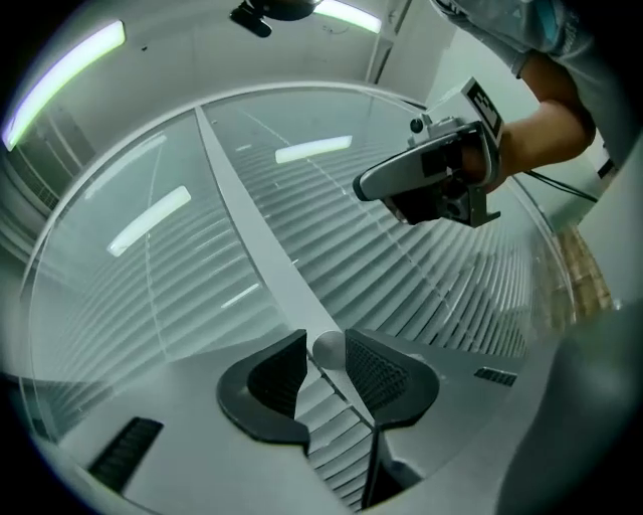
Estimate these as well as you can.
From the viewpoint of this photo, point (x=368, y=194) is 11.5 centimetres away.
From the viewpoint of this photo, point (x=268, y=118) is 42.9 centimetres away.
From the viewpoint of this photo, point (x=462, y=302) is 20.5 centimetres away.
